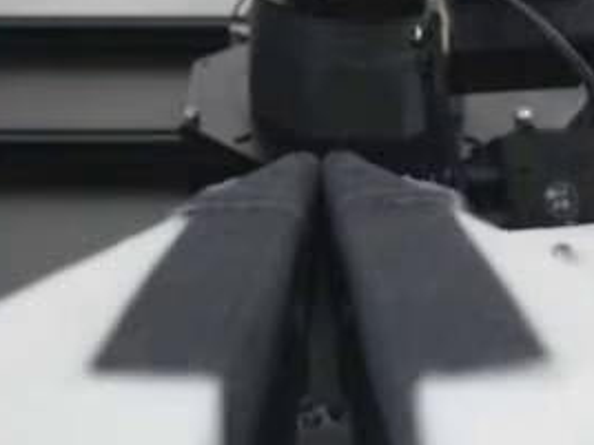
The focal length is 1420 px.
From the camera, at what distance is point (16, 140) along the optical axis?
0.715m

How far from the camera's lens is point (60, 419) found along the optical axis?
0.214 feet

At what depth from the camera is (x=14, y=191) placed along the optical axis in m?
0.707

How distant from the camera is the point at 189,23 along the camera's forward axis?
0.827m

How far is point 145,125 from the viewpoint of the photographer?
2.415ft

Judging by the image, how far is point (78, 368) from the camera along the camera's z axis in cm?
7.1

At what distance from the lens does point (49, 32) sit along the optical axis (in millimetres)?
813

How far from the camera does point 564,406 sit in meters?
0.066

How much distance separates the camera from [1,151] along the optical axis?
2.349 ft
